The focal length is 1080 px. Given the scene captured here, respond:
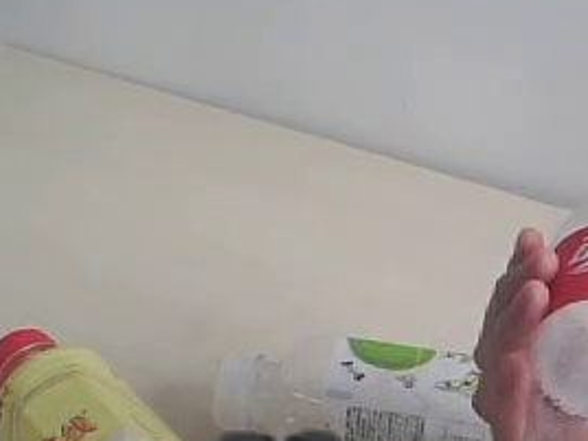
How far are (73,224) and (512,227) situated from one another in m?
0.319

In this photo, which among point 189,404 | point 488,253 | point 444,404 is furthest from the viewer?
point 488,253

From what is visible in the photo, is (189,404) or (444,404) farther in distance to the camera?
(189,404)

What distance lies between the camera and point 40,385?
525 mm

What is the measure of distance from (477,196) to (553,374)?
0.523 metres

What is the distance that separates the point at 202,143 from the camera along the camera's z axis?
2.931ft

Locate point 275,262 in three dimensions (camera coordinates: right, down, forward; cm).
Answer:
(-1.3, 2.9, 74.0)

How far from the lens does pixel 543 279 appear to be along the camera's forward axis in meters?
0.350

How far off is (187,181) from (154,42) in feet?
0.613

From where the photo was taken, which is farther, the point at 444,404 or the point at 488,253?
the point at 488,253

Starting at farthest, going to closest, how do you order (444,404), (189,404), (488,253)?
(488,253) → (189,404) → (444,404)

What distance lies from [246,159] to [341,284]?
0.625ft

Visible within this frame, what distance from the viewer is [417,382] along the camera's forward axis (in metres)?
0.519

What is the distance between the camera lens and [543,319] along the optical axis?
0.337 metres

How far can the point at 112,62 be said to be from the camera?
100.5 cm

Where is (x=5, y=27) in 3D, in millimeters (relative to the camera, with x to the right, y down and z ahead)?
(-284, -190, 1061)

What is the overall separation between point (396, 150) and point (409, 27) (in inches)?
4.25

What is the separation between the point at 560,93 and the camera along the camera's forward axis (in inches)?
30.86

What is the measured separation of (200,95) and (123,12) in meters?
0.102

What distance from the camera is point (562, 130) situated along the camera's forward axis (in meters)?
0.797

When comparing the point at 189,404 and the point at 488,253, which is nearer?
the point at 189,404

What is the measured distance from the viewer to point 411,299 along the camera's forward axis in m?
0.706

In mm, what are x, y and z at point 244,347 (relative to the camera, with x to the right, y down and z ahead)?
(-30, 77, 656)
